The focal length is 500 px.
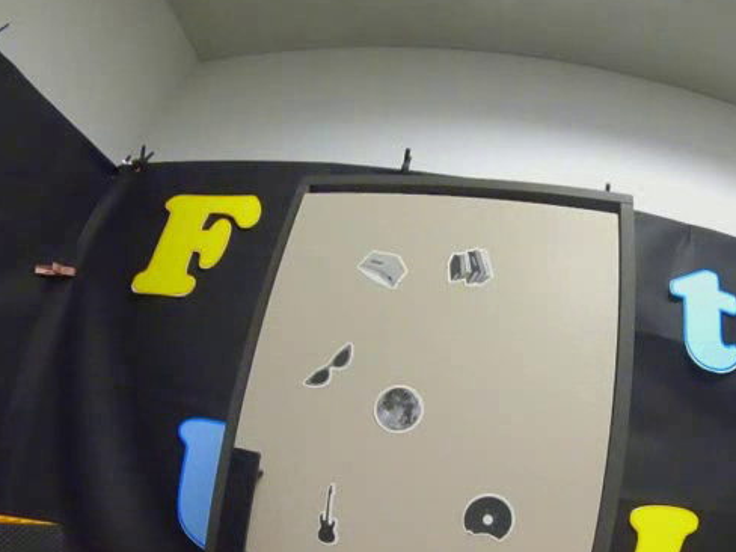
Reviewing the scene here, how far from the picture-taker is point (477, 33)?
4.342 feet

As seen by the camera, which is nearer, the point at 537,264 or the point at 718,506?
the point at 537,264

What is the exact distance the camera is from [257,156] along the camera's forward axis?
1.234 meters

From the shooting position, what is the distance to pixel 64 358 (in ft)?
3.080

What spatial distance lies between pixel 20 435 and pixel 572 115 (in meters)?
1.588

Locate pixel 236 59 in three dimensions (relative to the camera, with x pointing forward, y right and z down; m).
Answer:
(1.565, -0.492, -0.924)

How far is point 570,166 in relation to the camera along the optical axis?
103.5 centimetres

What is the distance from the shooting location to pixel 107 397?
88.1 cm

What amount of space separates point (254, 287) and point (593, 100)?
3.414 feet

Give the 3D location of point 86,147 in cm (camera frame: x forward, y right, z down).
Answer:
(105.6, -71.8, -42.2)

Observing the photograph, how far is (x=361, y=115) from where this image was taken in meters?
1.254

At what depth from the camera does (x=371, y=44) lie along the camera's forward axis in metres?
1.465

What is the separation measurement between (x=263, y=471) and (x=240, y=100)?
1355mm

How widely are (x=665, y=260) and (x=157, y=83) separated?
64.01 inches

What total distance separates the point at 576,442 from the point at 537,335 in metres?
0.106

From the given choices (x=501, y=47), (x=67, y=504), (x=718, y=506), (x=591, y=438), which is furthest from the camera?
(x=501, y=47)

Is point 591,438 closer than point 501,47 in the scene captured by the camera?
Yes

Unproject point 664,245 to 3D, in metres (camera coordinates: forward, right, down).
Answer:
(0.838, 0.578, -0.102)

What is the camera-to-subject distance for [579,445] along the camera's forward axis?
320mm

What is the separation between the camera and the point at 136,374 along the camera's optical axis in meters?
0.898

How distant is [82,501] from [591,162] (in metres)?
1.417

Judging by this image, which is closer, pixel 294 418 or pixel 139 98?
pixel 294 418

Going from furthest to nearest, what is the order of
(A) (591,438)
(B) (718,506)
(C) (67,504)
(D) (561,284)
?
(C) (67,504)
(B) (718,506)
(D) (561,284)
(A) (591,438)
